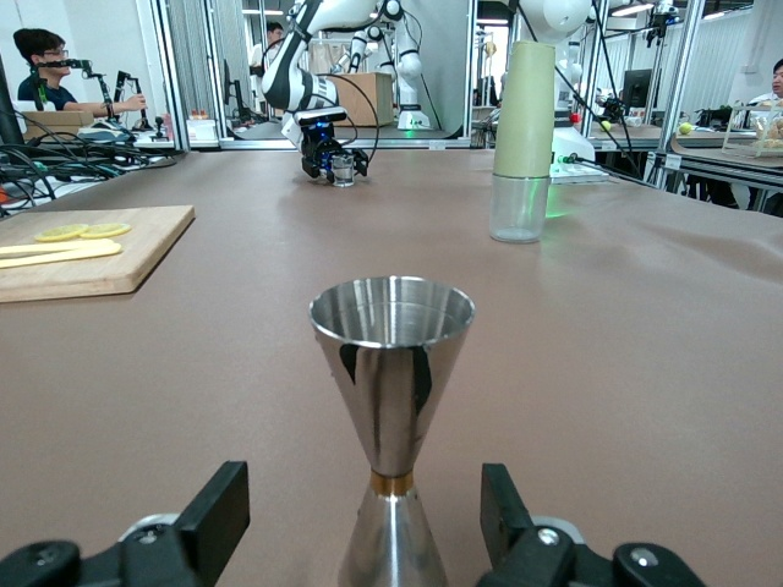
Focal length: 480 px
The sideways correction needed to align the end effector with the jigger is 0.8 centimeters right.
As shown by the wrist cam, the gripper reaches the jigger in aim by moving up.
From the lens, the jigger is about 15.2 centimeters away.
